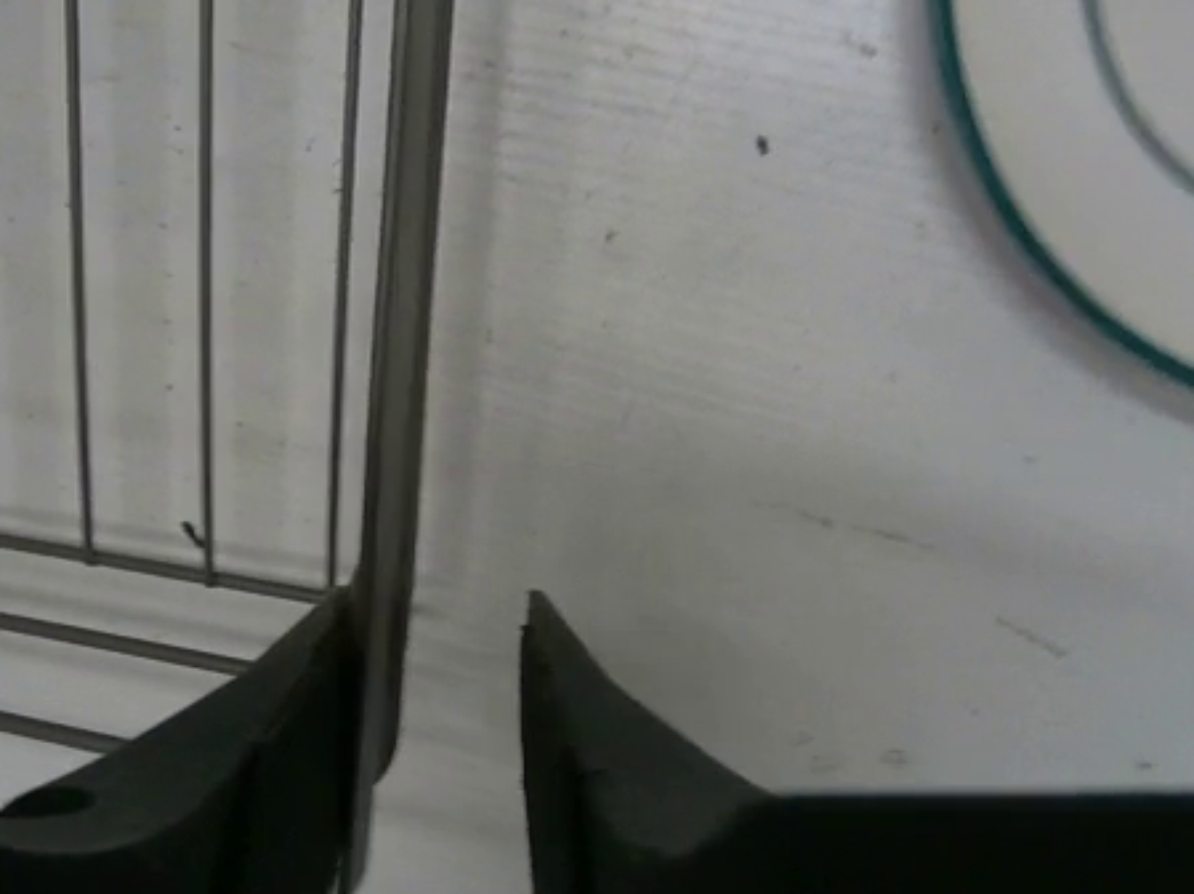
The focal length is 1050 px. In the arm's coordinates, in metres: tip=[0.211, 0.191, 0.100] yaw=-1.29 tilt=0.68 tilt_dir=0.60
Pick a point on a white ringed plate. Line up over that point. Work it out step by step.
White ringed plate: pixel (1147, 142)
Where the gripper would land: (552, 481)
Error right in the picture: about 0.109 m
Error up in the picture: about 0.072 m
Picture right, in the arm's axes = (cos(yaw), sin(yaw)) = (cos(-1.29), sin(-1.29)) = (0.277, -0.961)
Picture up, in the arm's axes = (-sin(yaw), cos(yaw)) = (0.961, 0.277)
Move = error right * picture right + error up * picture up = 0.109 * (0.277, -0.961) + 0.072 * (0.961, 0.277) = (0.099, -0.085) m
Goal = tip + move = (0.211, 0.191) + (0.099, -0.085) = (0.310, 0.106) m
Distance to move = sqrt(0.099^2 + (-0.085)^2) = 0.130 m
Lined up before the move (within 0.02 m)? 0.130 >= 0.02, so no
